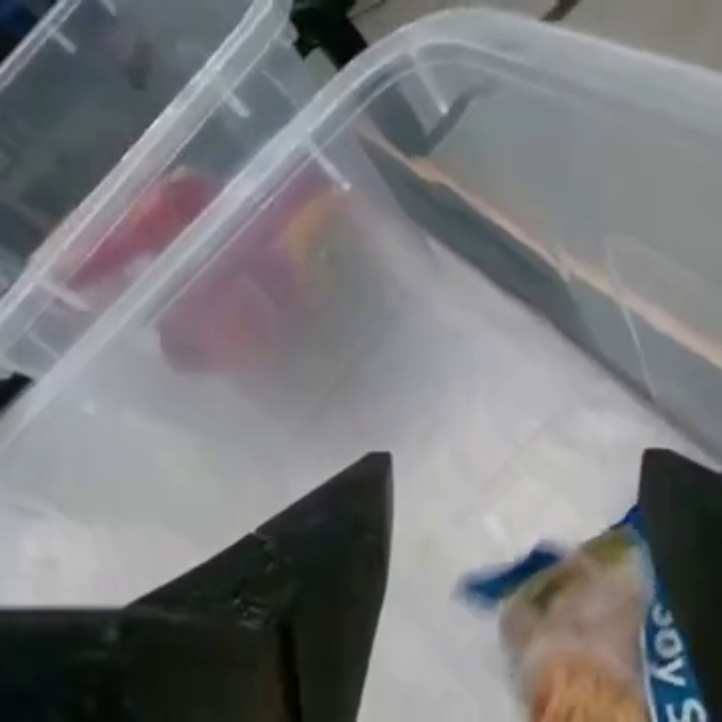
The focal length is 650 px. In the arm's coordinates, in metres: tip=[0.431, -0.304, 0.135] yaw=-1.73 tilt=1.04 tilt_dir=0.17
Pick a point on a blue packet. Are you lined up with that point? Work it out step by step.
Blue packet: pixel (612, 614)
Where the gripper would land if lowered straight down: (694, 635)
Offset right in the image ≈ -0.016 m
Offset up in the image ≈ 0.001 m
Image right, in the arm's axes = (cos(yaw), sin(yaw)) = (cos(-1.73), sin(-1.73)) = (-0.159, -0.987)
Image up, in the arm's axes = (-sin(yaw), cos(yaw)) = (0.987, -0.159)
Move = offset right * image right + offset up * image up = -0.016 * (-0.159, -0.987) + 0.001 * (0.987, -0.159) = (0.004, 0.016) m
Goal = tip + move = (0.431, -0.304) + (0.004, 0.016) = (0.435, -0.288) m
Distance to move = sqrt(0.004^2 + 0.016^2) = 0.016 m
Lined up (within 0.02 m)? 0.016 < 0.02, so yes
